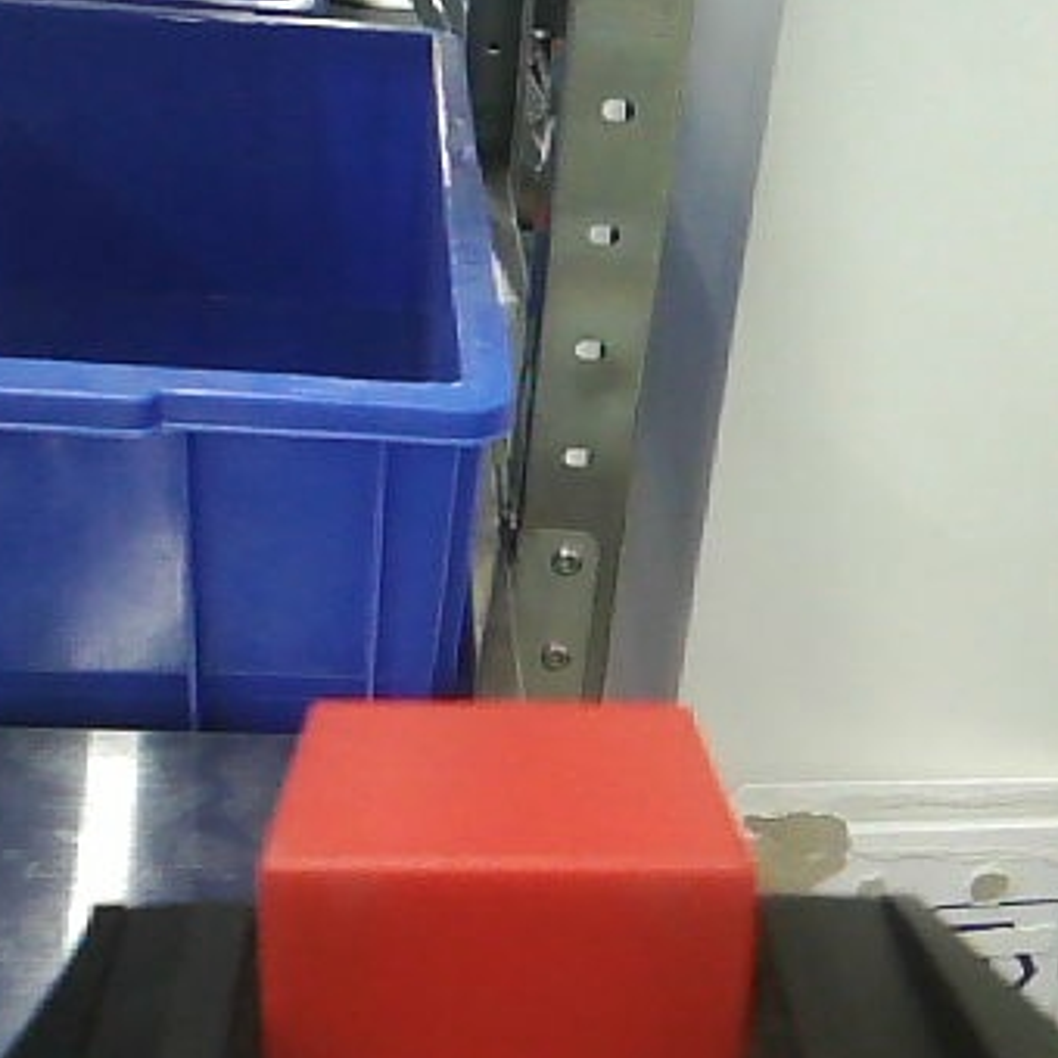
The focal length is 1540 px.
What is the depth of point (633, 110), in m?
0.619
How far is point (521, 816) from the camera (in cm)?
10.2
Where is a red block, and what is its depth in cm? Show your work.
Position in the image: (511, 888)
Edge pixels: (262, 997), (748, 997)
Span in the image = 748 - 262 = 486 px
Actual span ≈ 3.2 cm
Distance = focal length × actual span / span in the image = 1540 × 3.2 / 486 = 10.1 cm
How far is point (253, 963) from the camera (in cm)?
10.2
